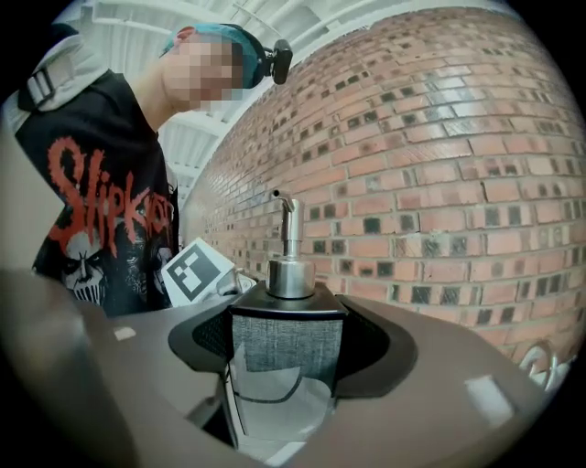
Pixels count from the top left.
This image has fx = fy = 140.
the spot at pixel 396,262 depth	12.2 inches
the soap dispenser near 288,352 or the spot at pixel 330,154 in front	The soap dispenser near 288,352
est. distance the spot at pixel 396,262 to the spot at pixel 237,152	49.0 inches
the spot at pixel 339,321 depth from viewpoint	3.0 inches
the spot at pixel 237,152 distance from viewpoint	40.0 inches
the spot at pixel 376,222 distance from viewpoint	13.8 inches
camera proximity the spot at pixel 386,115 vs the spot at pixel 249,307	The spot at pixel 249,307
